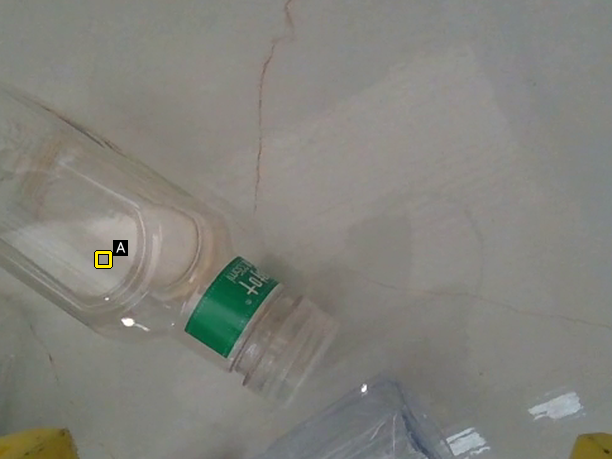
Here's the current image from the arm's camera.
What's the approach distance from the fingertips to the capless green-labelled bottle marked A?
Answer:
approximately 8.6 cm
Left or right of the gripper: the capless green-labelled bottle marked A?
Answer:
left
